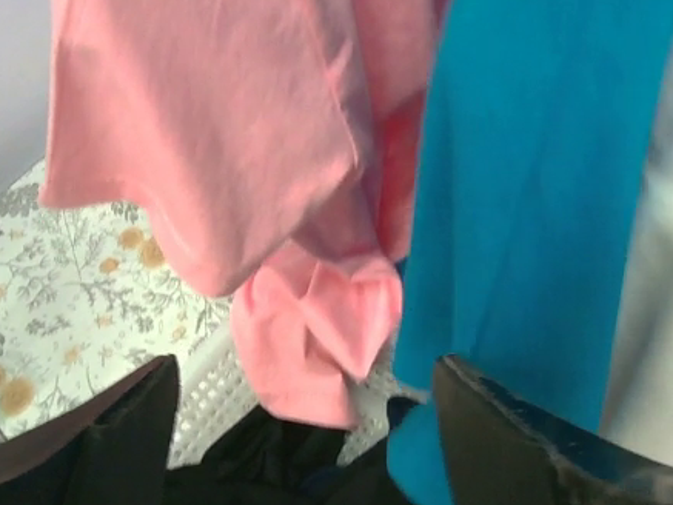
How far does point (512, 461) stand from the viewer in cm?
9.2

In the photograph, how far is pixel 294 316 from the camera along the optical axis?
0.443 m

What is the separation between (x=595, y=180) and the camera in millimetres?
123

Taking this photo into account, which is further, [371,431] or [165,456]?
[371,431]

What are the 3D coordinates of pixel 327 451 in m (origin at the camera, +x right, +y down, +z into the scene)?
(-0.007, 0.159, 0.471)

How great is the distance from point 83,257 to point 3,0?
1.037ft

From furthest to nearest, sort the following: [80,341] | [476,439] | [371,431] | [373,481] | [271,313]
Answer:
[80,341] > [371,431] > [271,313] > [373,481] > [476,439]

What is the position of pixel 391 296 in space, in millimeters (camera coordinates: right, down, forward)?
(39, 32, 436)

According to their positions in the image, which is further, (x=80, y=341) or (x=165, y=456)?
(x=80, y=341)

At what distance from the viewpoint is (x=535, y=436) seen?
0.092 metres

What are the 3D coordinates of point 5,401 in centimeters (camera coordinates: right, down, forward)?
(-33.2, 14.9, 57.8)

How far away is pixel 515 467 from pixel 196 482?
0.389 metres

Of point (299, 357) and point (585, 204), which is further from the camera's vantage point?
point (299, 357)

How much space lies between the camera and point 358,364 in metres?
0.420

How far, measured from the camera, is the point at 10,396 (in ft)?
1.902

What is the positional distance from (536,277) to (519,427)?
4.3cm

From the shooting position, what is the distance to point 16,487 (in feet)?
0.218

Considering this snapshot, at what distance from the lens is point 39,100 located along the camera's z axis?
778 mm

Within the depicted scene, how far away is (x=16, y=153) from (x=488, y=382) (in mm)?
815

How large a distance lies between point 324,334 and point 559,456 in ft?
1.128

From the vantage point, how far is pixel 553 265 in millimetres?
129

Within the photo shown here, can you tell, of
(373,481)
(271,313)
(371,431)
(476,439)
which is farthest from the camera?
(371,431)
